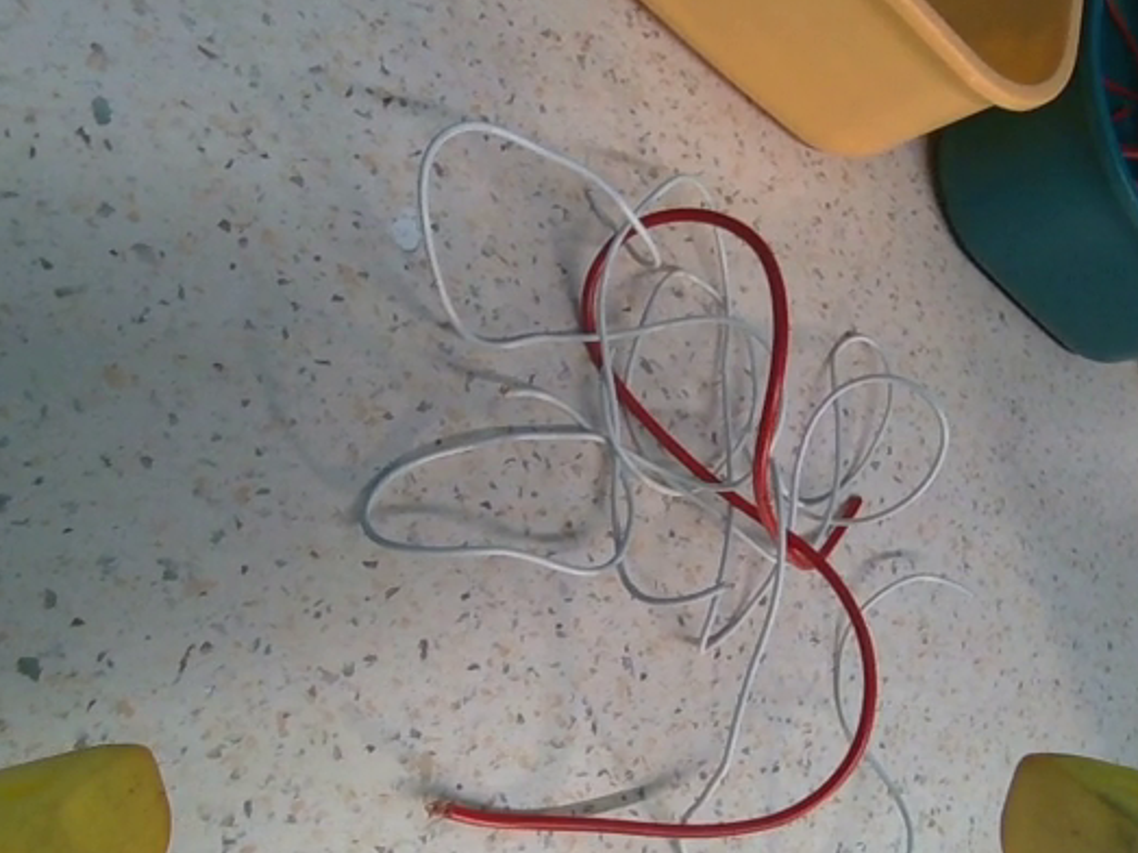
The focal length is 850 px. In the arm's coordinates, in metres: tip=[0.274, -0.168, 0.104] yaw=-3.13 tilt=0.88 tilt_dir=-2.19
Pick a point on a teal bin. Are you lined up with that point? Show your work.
Teal bin: at (1128, 275)
Where the gripper would land, going straight down: (313, 733)
Gap right in the picture ≈ 0.258 m
Gap up in the picture ≈ 0.146 m
Picture right, in the arm's axes = (cos(yaw), sin(yaw)) = (cos(-3.13), sin(-3.13)) = (-1.000, -0.012)
Picture up, in the arm's axes = (-sin(yaw), cos(yaw)) = (0.012, -1.000)
Move = gap right · picture right + gap up · picture up = 0.258 · (-1.000, -0.012) + 0.146 · (0.012, -1.000) = (-0.256, -0.149) m
Target = tip + move = (0.274, -0.168) + (-0.256, -0.149) = (0.018, -0.317) m
Distance to move = √((-0.256)² + (-0.149)²) = 0.296 m
Lined up (within 0.02 m)? 0.296 ≥ 0.02, so no
